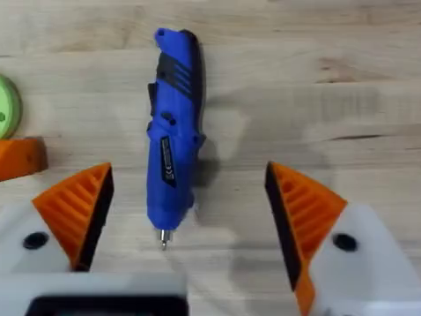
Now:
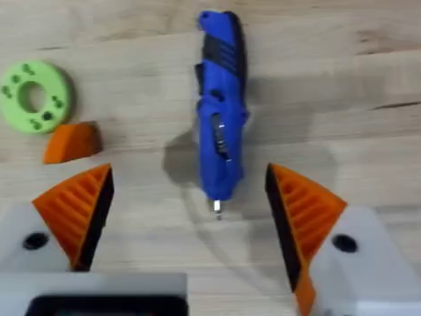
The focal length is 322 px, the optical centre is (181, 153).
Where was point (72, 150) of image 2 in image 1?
[11, 167]
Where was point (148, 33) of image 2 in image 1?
[102, 46]
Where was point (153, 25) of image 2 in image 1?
[108, 38]
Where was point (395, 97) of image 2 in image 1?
[355, 129]
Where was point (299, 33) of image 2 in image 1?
[259, 57]
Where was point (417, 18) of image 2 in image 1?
[378, 49]
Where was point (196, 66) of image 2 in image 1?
[150, 86]
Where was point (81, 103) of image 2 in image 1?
[26, 117]
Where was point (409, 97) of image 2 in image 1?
[369, 129]
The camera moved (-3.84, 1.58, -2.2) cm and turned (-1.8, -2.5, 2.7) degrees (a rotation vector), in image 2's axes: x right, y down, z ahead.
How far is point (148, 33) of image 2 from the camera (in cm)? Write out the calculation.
In image 1: (102, 46)
Lens distortion: small
Corrected for the turn = (102, 46) rotated by (1.8, 2.5, -2.7) degrees = (111, 39)
Parallax in x = 111 - 148 = -37 px
Pixels from centre = 111 - 181 = -70 px
Depth = (focal length * move right - pixels from centre * move ahead) / parallax = (322 * (-3.84) - (-70) * (-2.2)) / (-37) = (-1236.48 - 154) / (-37) = -1390.48 / (-37) = 37.6 cm
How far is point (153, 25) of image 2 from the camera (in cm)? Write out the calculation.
In image 1: (108, 38)
Lens distortion: small
Corrected for the turn = (108, 38) rotated by (1.8, 2.5, -2.7) degrees = (116, 31)
Parallax in x = 116 - 153 = -37 px
Pixels from centre = 116 - 181 = -65 px
Depth = (focal length * move right - pixels from centre * move ahead) / parallax = (322 * (-3.84) - (-65) * (-2.2)) / (-37) = (-1236.48 - 143) / (-37) = -1379.48 / (-37) = 37.3 cm
